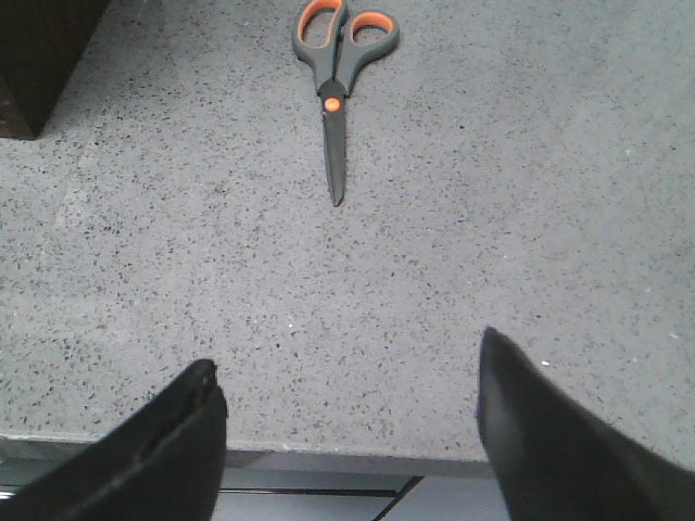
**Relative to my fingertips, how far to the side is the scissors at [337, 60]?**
1.0 cm left

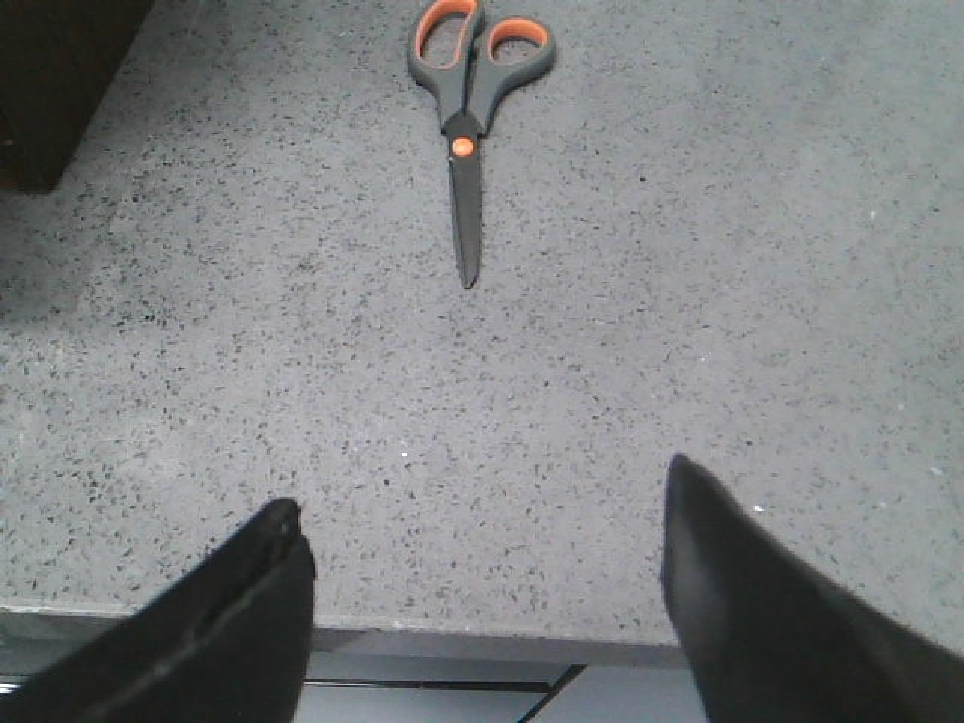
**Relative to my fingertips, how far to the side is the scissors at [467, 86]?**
1.0 cm left

